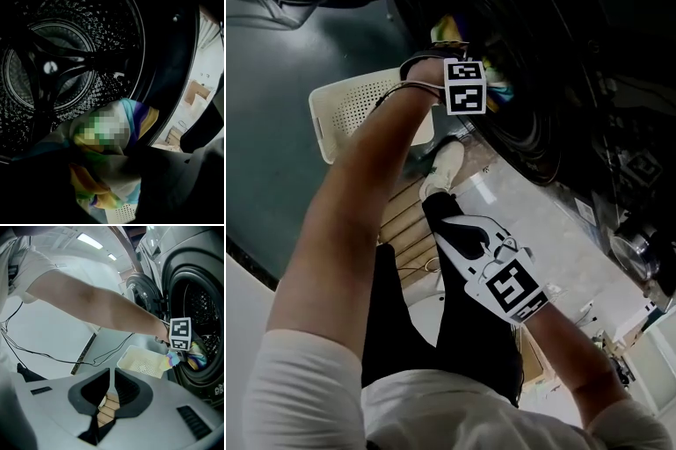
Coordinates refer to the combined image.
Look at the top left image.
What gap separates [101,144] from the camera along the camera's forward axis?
9.2 centimetres

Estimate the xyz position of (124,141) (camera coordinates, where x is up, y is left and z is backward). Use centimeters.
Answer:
(-4.7, -2.1, -10.1)

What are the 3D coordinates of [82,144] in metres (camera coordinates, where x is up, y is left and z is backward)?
(-0.048, 0.043, -0.085)

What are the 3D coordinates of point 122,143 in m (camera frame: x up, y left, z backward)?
(-0.050, -0.017, -0.100)

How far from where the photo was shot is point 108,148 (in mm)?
92

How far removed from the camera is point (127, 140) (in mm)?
103

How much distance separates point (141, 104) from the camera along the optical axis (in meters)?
0.125

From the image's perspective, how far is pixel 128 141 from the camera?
0.103 m

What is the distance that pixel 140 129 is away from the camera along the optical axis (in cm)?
11.3

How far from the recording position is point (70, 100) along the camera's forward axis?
0.336 metres

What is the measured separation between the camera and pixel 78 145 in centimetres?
8.4

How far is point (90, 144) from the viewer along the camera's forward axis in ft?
0.289
